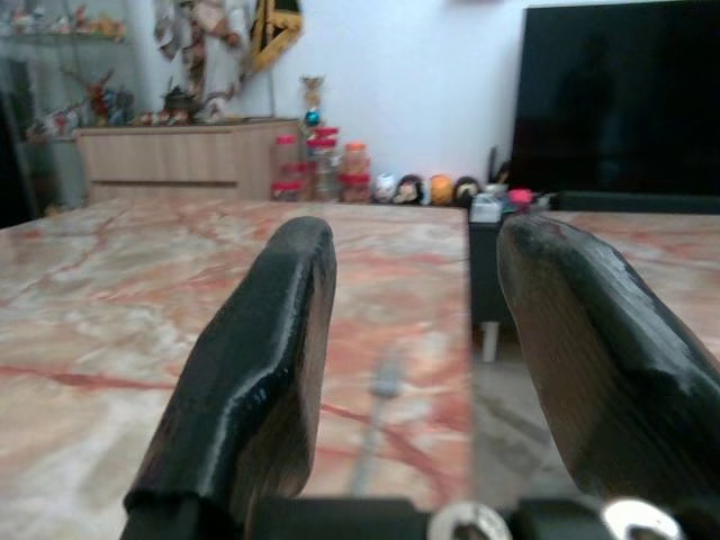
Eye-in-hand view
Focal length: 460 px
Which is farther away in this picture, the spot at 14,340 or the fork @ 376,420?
The spot at 14,340 is the more distant one.
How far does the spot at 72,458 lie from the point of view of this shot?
Somewhere near 27.9 cm.
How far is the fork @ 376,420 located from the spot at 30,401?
25.9 cm
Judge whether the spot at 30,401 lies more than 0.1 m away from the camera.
Yes.
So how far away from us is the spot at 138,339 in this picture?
Estimated at 42.5 cm.
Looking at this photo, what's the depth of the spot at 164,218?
The spot at 164,218 sits about 91.8 cm away.
